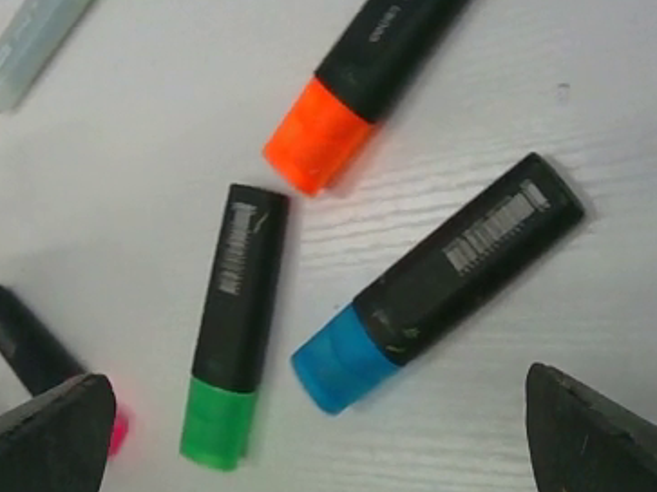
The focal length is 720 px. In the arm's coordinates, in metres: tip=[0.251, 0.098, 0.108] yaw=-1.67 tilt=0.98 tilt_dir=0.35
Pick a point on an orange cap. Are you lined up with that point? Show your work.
Orange cap: at (323, 140)
Where the gripper would land if it went straight down: (480, 346)
Error right in the image ≈ -0.045 m
Error up in the image ≈ 0.066 m
Image right, in the arm's axes = (cos(yaw), sin(yaw)) = (cos(-1.67), sin(-1.67)) = (-0.099, -0.995)
Image up, in the arm's axes = (-sin(yaw), cos(yaw)) = (0.995, -0.099)
Move = error right × image right + error up × image up = -0.045 × (-0.099, -0.995) + 0.066 × (0.995, -0.099) = (0.070, 0.038) m
New position = tip + move = (0.251, 0.098) + (0.070, 0.038) = (0.321, 0.136) m
Distance to move = √(0.070² + 0.038²) = 0.080 m
Lined up (within 0.02 m)? 0.080 ≥ 0.02, so no
